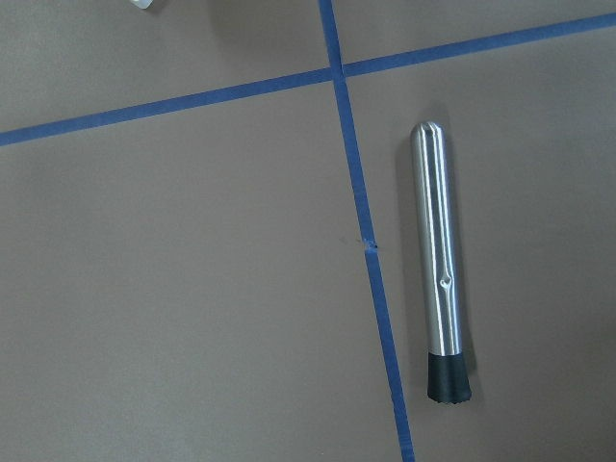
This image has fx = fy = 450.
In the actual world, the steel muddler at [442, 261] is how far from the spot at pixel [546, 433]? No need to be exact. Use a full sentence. The straight-line distance between the steel muddler at [442, 261] and the spot at pixel [546, 433] is 17 cm.
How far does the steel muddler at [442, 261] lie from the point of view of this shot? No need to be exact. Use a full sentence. The estimated depth of the steel muddler at [442, 261] from the camera is 33 cm.
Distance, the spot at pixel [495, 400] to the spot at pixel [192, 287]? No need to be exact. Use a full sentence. The actual distance between the spot at pixel [495, 400] and the spot at pixel [192, 287] is close to 26 cm.
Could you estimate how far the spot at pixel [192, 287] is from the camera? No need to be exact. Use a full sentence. The distance between the lens and the spot at pixel [192, 287] is 35 cm.
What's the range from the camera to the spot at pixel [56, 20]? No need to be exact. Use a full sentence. In camera coordinates, the spot at pixel [56, 20] has a depth of 34 cm.
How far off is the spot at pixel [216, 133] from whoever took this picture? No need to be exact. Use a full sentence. Looking through the camera, the spot at pixel [216, 133] is about 35 cm away.
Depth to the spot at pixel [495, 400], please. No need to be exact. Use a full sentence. Measured from the camera, the spot at pixel [495, 400] is 36 cm away.
